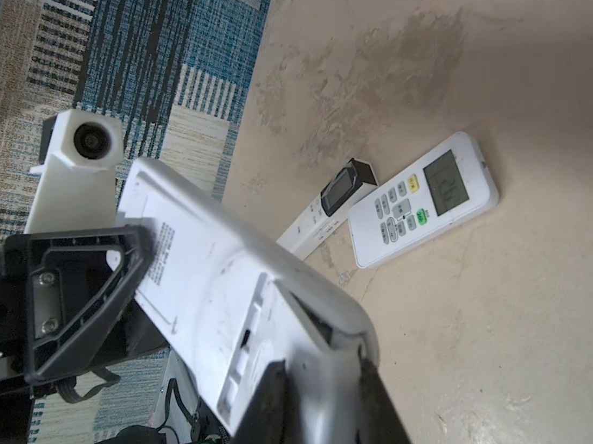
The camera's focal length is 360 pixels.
ok so the slimmer white remote located at (313,228) and pixel (244,182), which one is further away from the camera in this shot
Pixel (244,182)
Depth difference? pixel (404,100) vs. pixel (585,378).
12.4 cm
Is pixel (433,25) further away from the camera than pixel (76,359)?
Yes
Work out how far pixel (208,253) is from the camera's viewpoint.
14.1 cm
the depth at pixel (97,436)?
76.2 cm
What distance separates pixel (76,359) from pixel (585,378)?
24.8 cm
Could you tell me how far apart the slimmer white remote located at (313,228) and pixel (208,253) really are?
22.9 cm
